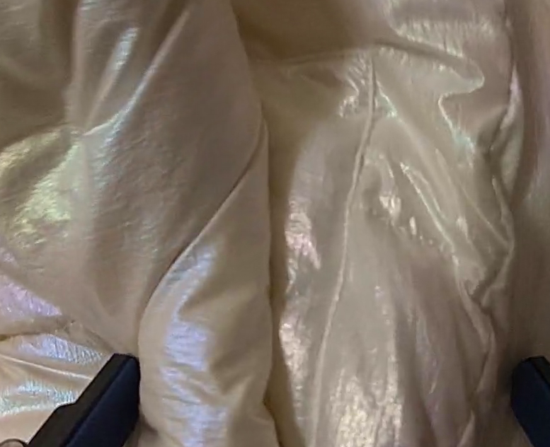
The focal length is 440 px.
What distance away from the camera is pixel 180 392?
3.44 inches

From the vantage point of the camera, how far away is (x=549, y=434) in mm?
68

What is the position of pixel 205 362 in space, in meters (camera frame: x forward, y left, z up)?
(0.087, 0.015, -0.029)

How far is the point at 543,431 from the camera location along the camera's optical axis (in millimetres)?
71

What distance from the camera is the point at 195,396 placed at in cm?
8.6

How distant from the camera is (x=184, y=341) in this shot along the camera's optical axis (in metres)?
0.089

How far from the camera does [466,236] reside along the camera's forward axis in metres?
0.084

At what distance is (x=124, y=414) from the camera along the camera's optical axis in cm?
9.1

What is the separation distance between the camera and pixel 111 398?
0.288 feet

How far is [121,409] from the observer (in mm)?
90
